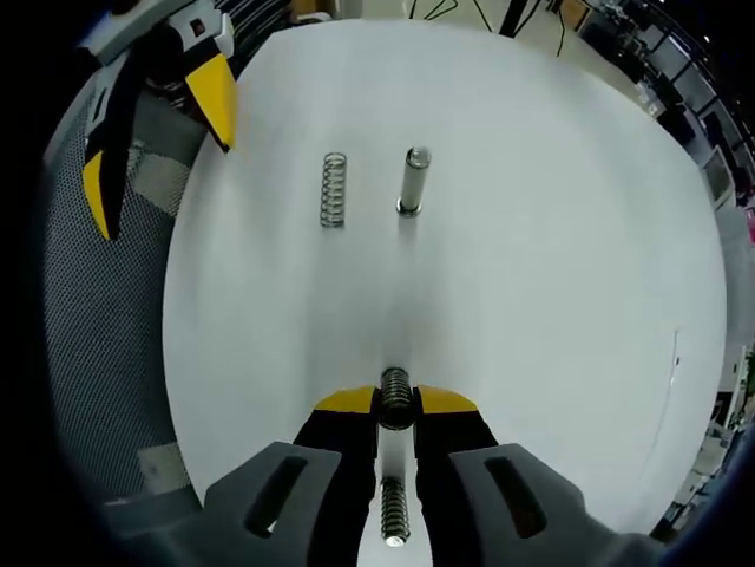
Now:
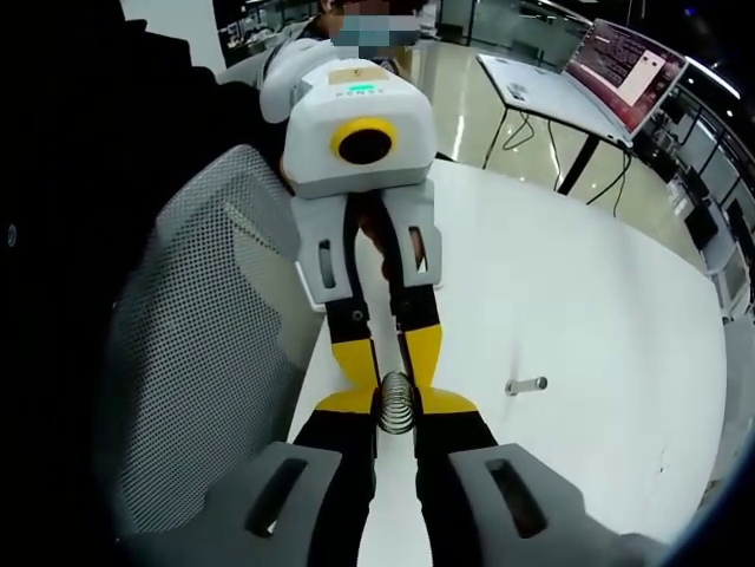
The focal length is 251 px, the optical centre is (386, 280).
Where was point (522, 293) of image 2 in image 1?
[411, 95]
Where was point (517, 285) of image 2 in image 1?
[403, 89]
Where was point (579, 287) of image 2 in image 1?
[505, 93]
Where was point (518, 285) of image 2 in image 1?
[405, 89]
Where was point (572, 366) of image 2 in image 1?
[514, 174]
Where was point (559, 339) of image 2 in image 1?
[482, 140]
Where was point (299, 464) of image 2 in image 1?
on the gripper
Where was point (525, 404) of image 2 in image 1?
[438, 224]
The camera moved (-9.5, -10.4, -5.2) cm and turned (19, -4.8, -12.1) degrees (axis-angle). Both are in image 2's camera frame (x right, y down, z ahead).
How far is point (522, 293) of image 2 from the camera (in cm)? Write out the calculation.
Same point in image 1: (411, 95)
Lens distortion: too large to triangulate
Estimated depth ≈ 26.7 cm
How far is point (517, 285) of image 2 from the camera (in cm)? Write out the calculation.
Same point in image 1: (403, 89)
Lens distortion: too large to triangulate
Estimated depth ≈ 27.2 cm
